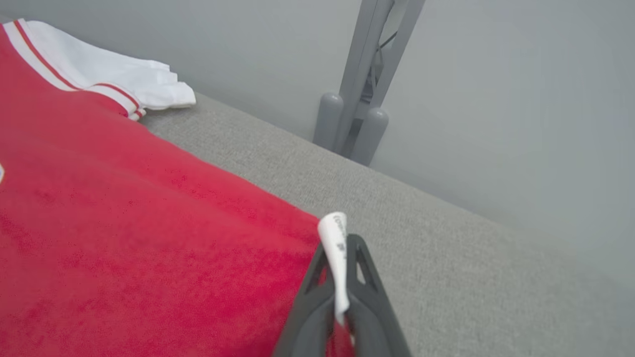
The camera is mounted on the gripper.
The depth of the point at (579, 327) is 7.1 inches.
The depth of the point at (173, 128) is 9.2 inches.
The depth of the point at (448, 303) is 6.9 inches.
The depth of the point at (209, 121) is 9.8 inches.
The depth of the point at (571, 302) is 7.6 inches.
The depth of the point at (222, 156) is 8.7 inches.
